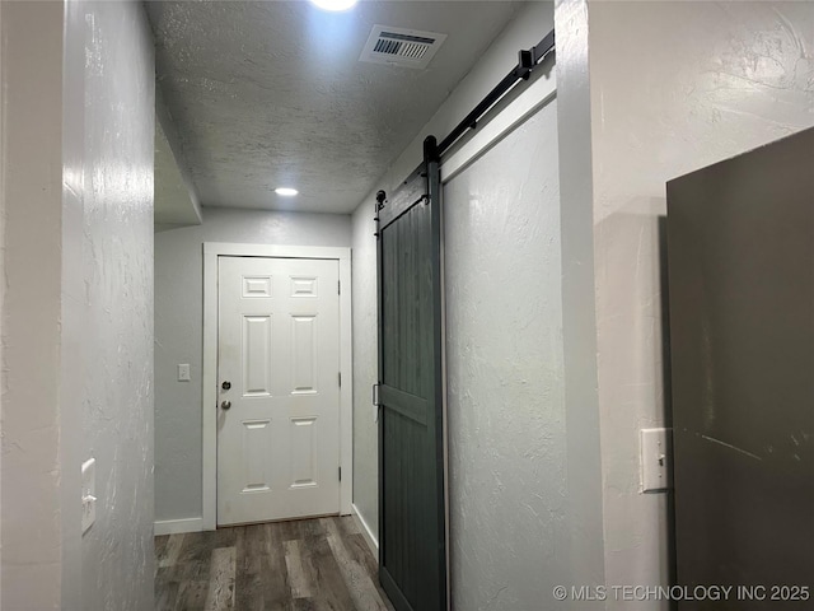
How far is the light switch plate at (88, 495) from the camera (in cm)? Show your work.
Edges: (89, 458), (88, 529)
Real size ≈ 12.1 cm
Size in pixels = √((89 - 88)² + (529 - 458)²) = 71 px
Focal length ≈ 510 px
Distance = focal length · real size / size in pixels = 510 · 12.1 / 71 = 86.9 cm
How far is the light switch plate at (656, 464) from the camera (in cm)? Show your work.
Edges: (654, 427), (654, 492)
Real size ≈ 11.7 cm
Size in pixels = 492 - 427 = 65 px
Distance = focal length · real size / size in pixels = 510 · 11.7 / 65 = 91.8 cm
